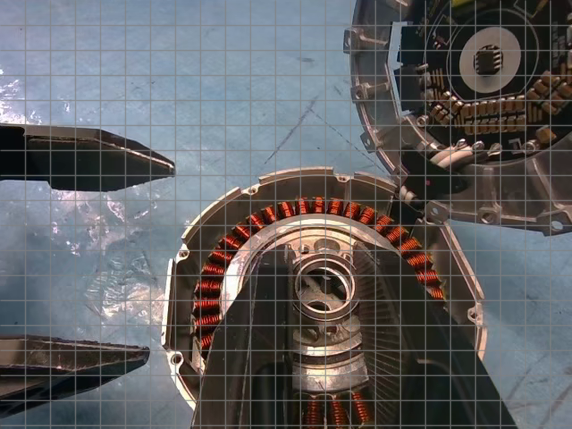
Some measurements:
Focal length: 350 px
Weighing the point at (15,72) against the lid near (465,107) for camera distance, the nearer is the lid near (465,107).
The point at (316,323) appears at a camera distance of 10.0 centimeters.
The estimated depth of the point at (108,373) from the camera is 10.0 centimeters.
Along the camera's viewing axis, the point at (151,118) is 22.3 centimeters out.
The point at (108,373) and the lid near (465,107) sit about 12.8 centimeters from each other.
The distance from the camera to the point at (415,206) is 12.2 centimeters.
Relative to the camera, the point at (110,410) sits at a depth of 12.7 centimeters.
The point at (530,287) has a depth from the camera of 14.1 centimeters.
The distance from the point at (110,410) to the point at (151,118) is 16.5 centimeters.
